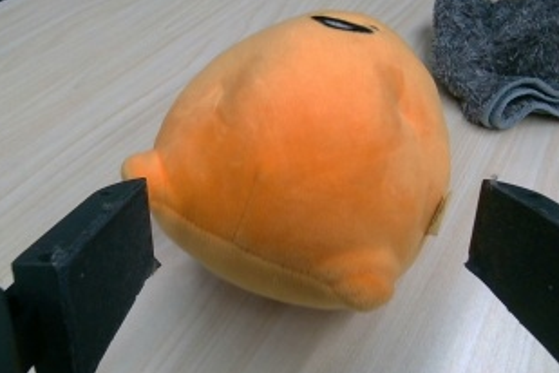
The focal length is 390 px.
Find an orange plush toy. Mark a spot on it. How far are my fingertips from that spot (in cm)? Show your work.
Where the fingertips would meet: pixel (310, 198), depth ≈ 11.4 cm
Orange plush toy: pixel (293, 167), depth ≈ 10.9 cm
Ahead = object depth - fingertip depth = 10.9 - 11.4 = -0.5 cm
Right of the fingertips ≈ -0.5 cm
Down from the fingertips ≈ -0.9 cm
Distance = sqrt(ahead^2 + right^2 + down^2) = sqrt((-0.5)^2 + (-0.5)^2 + (-0.9)^2) = 1.1 cm
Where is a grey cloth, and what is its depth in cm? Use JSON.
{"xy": [552, 51], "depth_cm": 25.6}
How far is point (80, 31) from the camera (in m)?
0.357
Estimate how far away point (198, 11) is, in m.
0.373
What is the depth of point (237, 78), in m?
0.133
